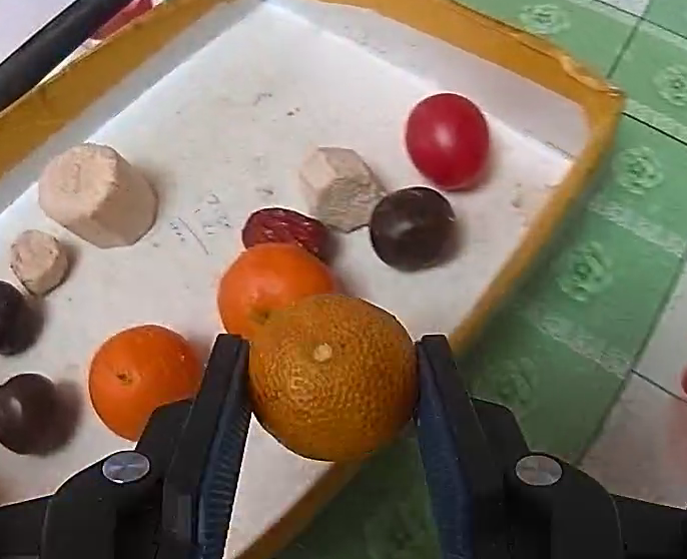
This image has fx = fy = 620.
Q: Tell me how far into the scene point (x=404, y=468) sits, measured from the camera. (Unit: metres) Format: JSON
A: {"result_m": 0.171}
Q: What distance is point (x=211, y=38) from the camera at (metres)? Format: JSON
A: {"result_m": 0.266}
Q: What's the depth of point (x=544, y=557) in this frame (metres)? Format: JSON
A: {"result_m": 0.070}
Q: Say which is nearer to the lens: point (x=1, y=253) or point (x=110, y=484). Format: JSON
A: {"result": "point (x=110, y=484)"}
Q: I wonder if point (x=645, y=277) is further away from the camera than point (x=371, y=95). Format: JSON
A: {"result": false}
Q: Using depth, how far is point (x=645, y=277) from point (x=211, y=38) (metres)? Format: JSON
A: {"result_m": 0.212}
